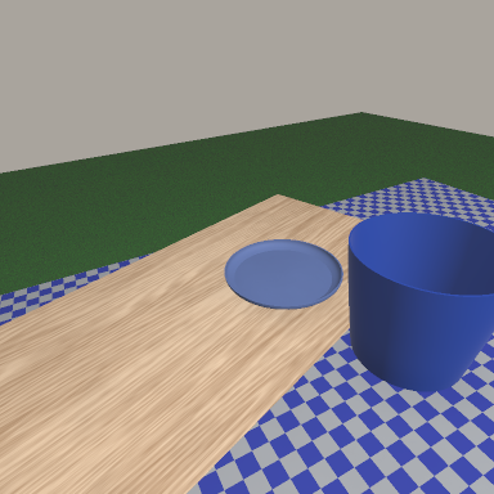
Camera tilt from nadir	59 deg
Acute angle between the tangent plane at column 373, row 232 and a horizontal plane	85 deg
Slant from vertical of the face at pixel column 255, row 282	90 deg
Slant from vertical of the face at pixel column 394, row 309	6 deg
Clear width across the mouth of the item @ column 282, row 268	16.4 centimetres
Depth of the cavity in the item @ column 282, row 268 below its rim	1.2 centimetres
